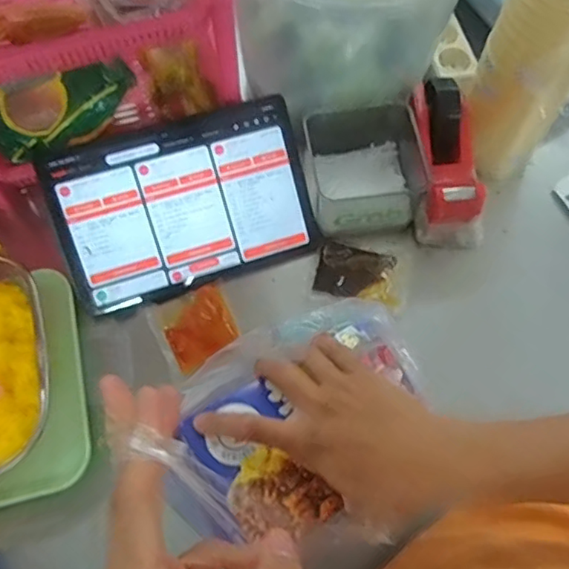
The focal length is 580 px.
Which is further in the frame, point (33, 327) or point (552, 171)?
point (552, 171)

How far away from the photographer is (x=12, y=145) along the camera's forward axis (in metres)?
0.62

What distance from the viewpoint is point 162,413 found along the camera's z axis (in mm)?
258

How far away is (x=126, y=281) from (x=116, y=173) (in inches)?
4.22

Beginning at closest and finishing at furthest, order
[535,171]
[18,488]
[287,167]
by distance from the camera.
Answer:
[18,488]
[287,167]
[535,171]

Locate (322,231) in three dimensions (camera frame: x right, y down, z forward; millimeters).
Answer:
(40, -57, 625)

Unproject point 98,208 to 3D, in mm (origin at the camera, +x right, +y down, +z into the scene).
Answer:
(-183, -75, 574)

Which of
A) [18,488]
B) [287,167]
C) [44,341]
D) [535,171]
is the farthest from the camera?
[535,171]

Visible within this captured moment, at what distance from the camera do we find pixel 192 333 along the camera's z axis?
0.59 m

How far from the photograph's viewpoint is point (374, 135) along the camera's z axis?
0.67 meters

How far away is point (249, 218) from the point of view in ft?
1.99

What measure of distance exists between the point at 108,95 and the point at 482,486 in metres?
0.50

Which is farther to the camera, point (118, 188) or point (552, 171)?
point (552, 171)

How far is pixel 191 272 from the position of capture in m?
0.60

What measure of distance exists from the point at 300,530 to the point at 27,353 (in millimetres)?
307

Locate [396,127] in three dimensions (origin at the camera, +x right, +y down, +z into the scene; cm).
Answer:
(12.7, -17.8, 66.2)

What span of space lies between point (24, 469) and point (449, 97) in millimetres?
531

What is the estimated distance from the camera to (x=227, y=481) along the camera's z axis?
392 millimetres

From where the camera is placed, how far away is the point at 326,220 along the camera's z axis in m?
0.60

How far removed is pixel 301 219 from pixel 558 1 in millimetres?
298

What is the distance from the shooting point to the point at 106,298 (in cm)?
58.6

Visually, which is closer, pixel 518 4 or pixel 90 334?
pixel 518 4

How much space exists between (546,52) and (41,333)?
0.52 meters
